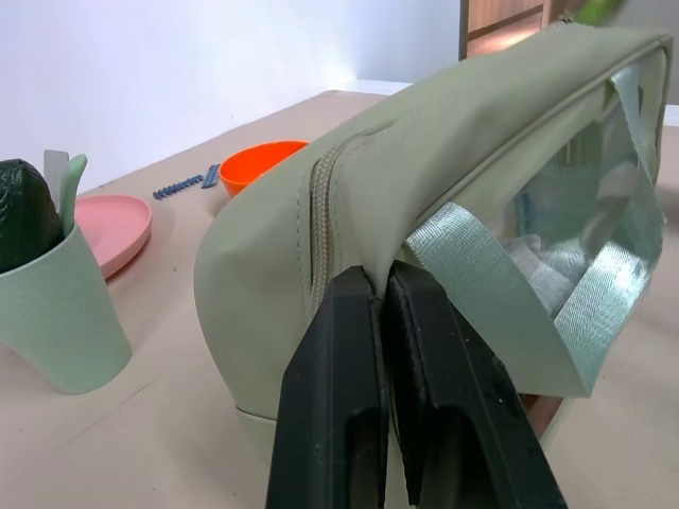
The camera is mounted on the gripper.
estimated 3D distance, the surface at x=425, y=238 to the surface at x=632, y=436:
0.186 m
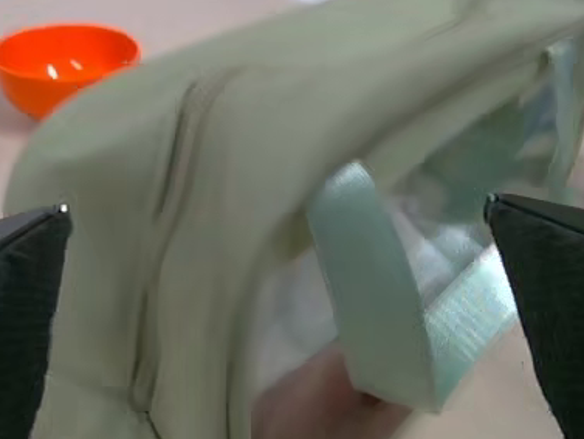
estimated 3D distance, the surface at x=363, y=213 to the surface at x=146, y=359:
0.073 m
